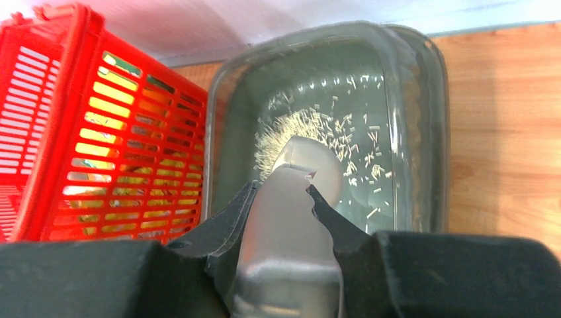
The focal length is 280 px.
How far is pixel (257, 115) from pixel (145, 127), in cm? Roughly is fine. 15
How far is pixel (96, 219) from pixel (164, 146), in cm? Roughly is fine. 11
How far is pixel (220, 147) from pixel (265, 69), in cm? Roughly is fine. 11
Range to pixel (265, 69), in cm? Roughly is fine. 36
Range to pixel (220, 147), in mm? 351
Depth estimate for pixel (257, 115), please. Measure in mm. 409
